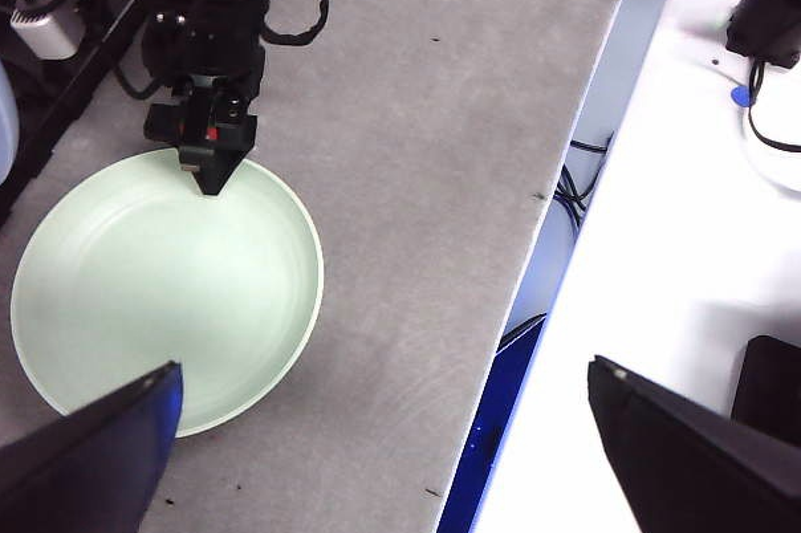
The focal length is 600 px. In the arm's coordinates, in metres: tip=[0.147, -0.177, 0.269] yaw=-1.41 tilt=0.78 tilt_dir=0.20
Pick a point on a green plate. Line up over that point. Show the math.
Green plate: pixel (145, 272)
Spot straight below the gripper: (406, 475)
Error right in the picture ~ -0.178 m
Error up in the picture ~ 0.134 m
Picture right, in the arm's axes = (cos(yaw), sin(yaw)) = (cos(-1.41), sin(-1.41)) = (0.160, -0.987)
Picture up, in the arm's axes = (-sin(yaw), cos(yaw)) = (0.987, 0.160)
Move = error right * picture right + error up * picture up = -0.178 * (0.160, -0.987) + 0.134 * (0.987, 0.160) = (0.104, 0.197) m
Goal = tip + move = (0.147, -0.177) + (0.104, 0.197) = (0.251, 0.020) m
Distance to move = sqrt(0.104**2 + 0.197**2) = 0.223 m
Lined up to begin with (within 0.02 m)? 0.223 >= 0.02, so no
